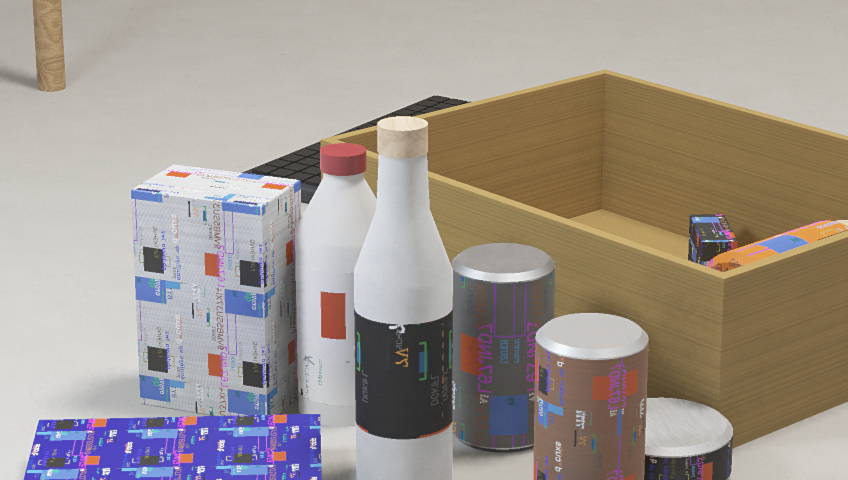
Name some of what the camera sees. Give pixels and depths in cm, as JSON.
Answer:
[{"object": "can", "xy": [498, 342], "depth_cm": 148.2}, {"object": "bottle", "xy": [331, 283], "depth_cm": 151.7}]

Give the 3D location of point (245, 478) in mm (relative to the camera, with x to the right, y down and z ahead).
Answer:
(-107, 143, 1410)

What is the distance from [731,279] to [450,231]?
25.7 centimetres

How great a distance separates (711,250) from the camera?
1.770 m

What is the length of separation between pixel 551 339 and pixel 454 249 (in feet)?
0.997

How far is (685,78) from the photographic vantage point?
2363mm

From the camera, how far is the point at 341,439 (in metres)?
1.530

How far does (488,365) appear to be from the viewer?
148.8 cm

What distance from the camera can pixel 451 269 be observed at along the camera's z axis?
142.5 cm

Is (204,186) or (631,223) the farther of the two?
(631,223)

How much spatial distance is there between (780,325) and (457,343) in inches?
8.23

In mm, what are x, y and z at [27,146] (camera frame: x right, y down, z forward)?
(-361, -85, 2146)

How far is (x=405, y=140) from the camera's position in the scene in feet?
4.547

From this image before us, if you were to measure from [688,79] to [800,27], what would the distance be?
25.6cm

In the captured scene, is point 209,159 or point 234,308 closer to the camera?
point 234,308

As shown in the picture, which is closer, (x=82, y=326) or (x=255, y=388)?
(x=255, y=388)

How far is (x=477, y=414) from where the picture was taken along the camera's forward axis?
4.929ft

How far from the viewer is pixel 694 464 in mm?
1435
